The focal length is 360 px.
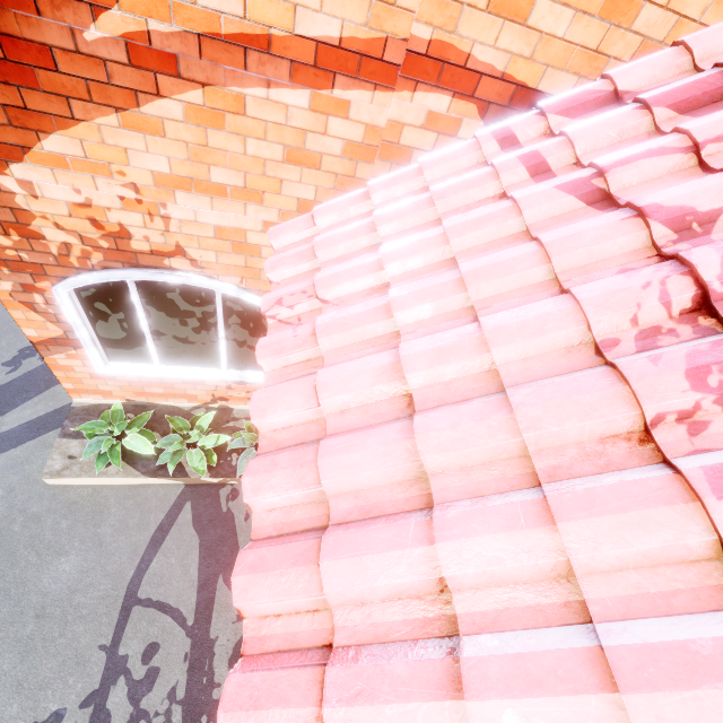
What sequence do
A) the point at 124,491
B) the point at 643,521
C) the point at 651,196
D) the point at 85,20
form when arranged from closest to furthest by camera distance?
1. the point at 643,521
2. the point at 651,196
3. the point at 85,20
4. the point at 124,491

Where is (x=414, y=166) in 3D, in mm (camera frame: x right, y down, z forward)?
(359, -1333, 2473)

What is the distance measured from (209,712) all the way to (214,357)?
355cm

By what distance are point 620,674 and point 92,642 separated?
475 centimetres

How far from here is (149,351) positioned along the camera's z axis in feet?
13.3

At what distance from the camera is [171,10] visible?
1.87 meters

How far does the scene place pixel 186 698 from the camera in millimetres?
3541

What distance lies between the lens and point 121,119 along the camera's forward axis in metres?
2.23

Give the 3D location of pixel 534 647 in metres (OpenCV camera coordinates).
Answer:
(0.48, 0.80, 1.01)

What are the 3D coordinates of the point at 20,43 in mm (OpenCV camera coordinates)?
(-1806, -1686, 1917)

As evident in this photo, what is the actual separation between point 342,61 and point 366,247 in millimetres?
1046

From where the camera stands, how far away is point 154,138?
233 cm

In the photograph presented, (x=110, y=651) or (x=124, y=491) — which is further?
(x=124, y=491)

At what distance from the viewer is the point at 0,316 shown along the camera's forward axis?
538 cm

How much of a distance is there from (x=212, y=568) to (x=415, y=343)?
4.07 m

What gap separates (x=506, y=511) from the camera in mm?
1197

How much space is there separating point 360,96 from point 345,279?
1173 millimetres

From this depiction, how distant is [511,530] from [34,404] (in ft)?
19.7

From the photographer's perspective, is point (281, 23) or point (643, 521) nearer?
point (643, 521)

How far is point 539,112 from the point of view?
88.1 inches

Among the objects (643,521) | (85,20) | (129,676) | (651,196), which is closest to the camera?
(643,521)

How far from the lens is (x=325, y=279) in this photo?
217 cm

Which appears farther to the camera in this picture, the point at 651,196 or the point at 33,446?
the point at 33,446
